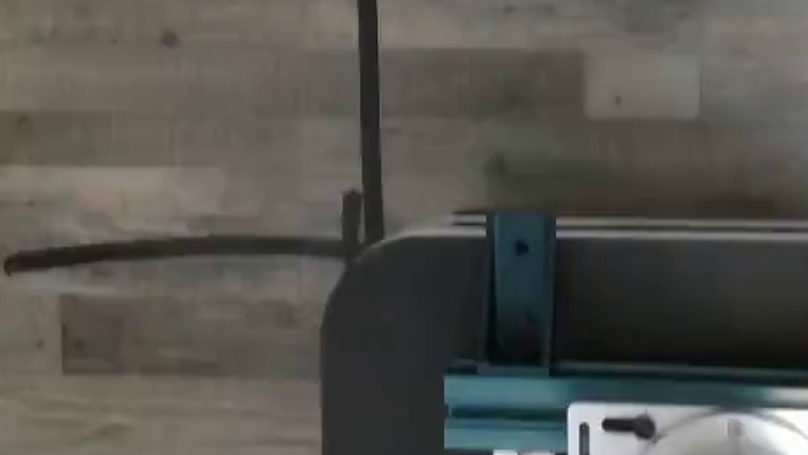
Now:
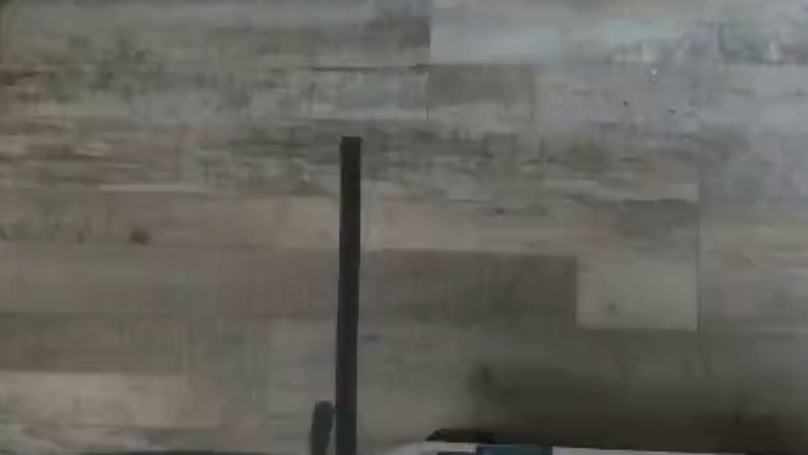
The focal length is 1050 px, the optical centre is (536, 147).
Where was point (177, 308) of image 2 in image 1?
[210, 106]
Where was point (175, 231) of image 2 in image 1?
[203, 33]
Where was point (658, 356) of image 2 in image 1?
[662, 142]
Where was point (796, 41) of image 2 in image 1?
out of view
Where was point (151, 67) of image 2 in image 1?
out of view
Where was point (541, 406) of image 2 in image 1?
[552, 190]
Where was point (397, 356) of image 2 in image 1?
[418, 146]
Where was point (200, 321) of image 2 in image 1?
[232, 117]
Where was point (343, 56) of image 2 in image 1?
out of view
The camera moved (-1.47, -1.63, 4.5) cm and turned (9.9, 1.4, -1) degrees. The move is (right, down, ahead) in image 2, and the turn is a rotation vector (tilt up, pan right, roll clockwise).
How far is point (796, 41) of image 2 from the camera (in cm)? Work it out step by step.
Match in image 1: out of view, so can't triangulate
Estimated depth ≈ 94.1 cm
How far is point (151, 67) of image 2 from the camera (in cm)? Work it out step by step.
Match in image 1: out of view, so can't triangulate
Estimated depth ≈ 99.7 cm
